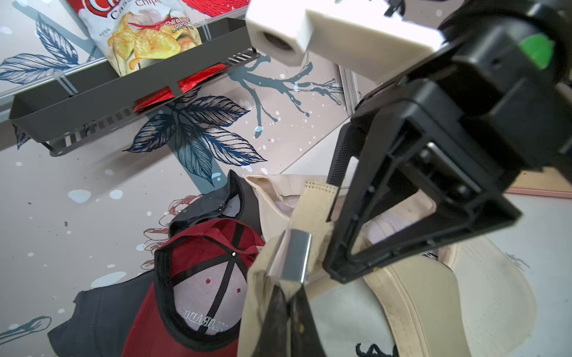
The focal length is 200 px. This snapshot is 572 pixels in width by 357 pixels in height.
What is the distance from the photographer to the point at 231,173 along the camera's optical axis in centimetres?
55.9

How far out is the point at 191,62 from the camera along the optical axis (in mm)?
352

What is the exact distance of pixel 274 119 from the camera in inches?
27.07

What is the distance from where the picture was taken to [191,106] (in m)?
0.532

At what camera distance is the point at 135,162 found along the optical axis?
19.13 inches

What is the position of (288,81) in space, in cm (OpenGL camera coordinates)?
(1.2, 30.1, -69.0)

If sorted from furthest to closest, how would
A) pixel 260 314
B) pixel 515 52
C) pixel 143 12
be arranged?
pixel 143 12 > pixel 260 314 > pixel 515 52

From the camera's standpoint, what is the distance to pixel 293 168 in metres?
0.670

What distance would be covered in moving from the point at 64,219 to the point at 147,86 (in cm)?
35.0

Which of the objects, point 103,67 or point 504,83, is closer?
point 504,83

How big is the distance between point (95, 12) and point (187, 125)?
0.247 m

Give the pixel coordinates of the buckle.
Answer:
(291, 260)

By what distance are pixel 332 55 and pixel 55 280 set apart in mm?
679

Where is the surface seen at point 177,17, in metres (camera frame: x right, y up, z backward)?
(-0.197, 0.272, -0.369)

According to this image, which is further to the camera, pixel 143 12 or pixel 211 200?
pixel 211 200

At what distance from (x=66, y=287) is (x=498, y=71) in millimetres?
731

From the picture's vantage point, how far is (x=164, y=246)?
1.037ft

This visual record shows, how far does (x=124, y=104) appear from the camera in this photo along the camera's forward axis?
1.039ft
